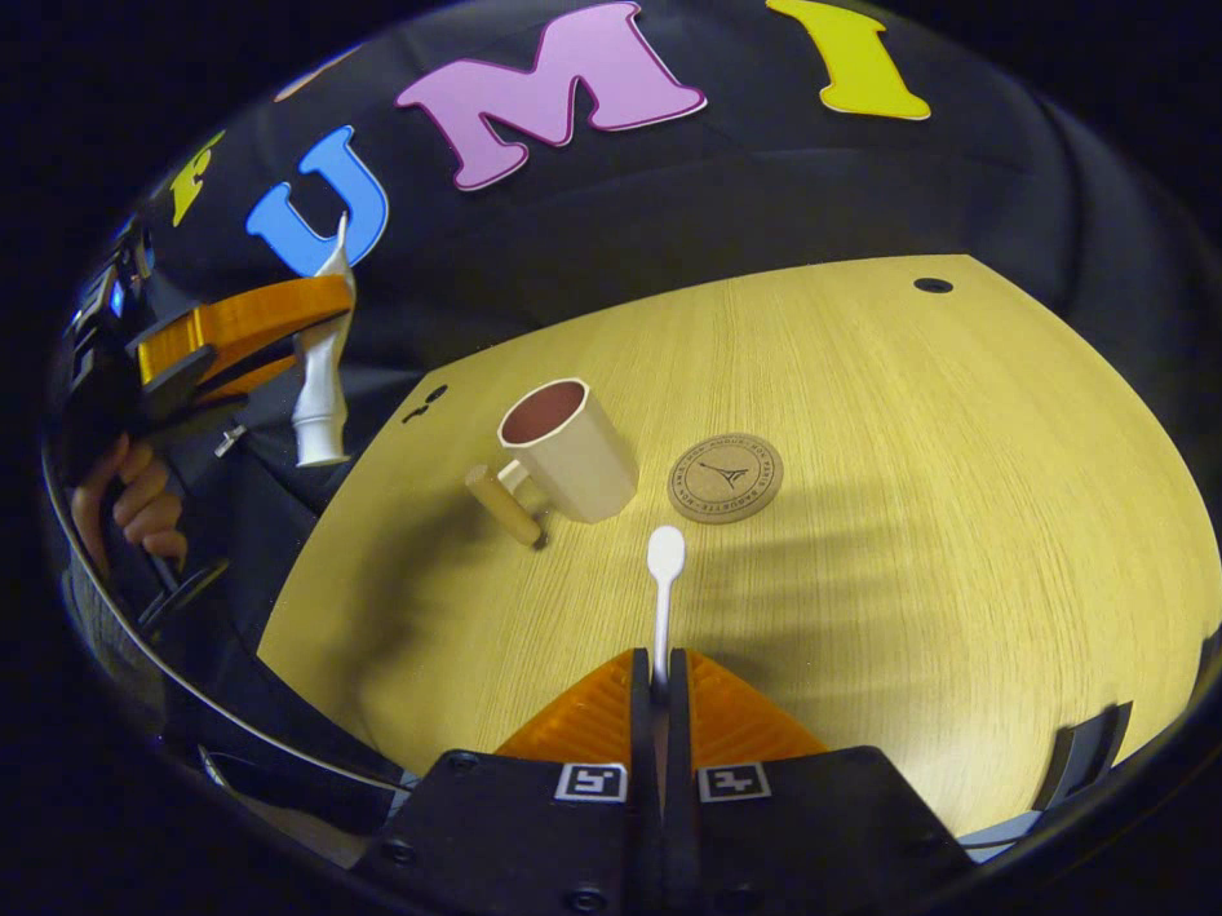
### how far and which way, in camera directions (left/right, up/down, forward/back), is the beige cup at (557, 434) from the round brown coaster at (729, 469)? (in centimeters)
left 12.5, up 2.5, back 5.1

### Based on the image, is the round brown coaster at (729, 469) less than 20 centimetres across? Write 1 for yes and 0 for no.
1

